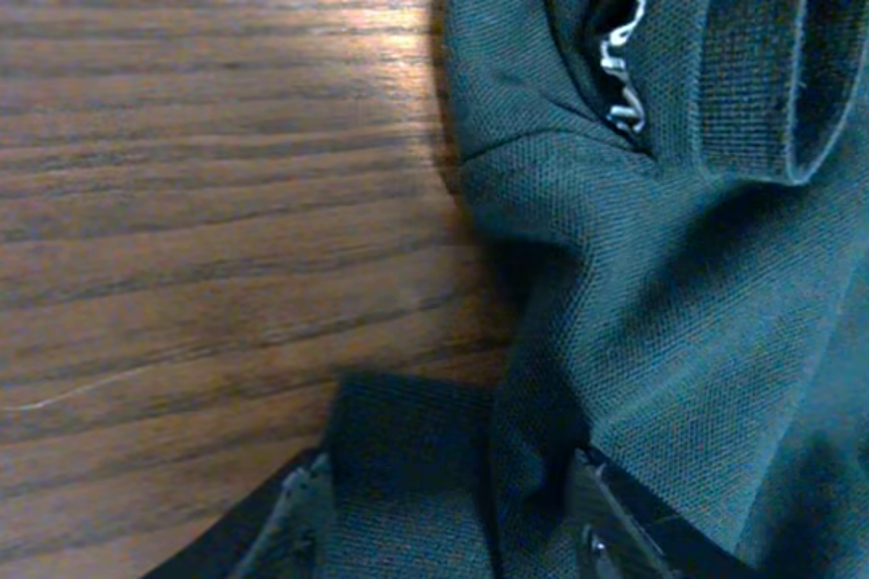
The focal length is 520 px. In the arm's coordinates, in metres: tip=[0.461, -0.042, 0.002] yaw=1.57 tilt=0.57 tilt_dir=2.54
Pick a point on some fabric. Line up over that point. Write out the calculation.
Fabric: at (726, 246)
Spot straight below the gripper: (436, 467)
Offset right in the picture: about 0.055 m
Offset up in the picture: about 0.043 m
Picture right, in the arm's axes = (cos(yaw), sin(yaw)) = (cos(1.57), sin(1.57)) = (0.001, 1.000)
Picture up, in the arm's axes = (-sin(yaw), cos(yaw)) = (-1.000, 0.001)
Move = offset right * picture right + offset up * picture up = 0.055 * (0.001, 1.000) + 0.043 * (-1.000, 0.001) = (-0.043, 0.055) m
Goal = tip + move = (0.461, -0.042) + (-0.043, 0.055) = (0.418, 0.013) m
Distance to move = sqrt((-0.043)^2 + 0.055^2) = 0.070 m
Lined up already (within 0.02 m)? 0.070 >= 0.02, so no
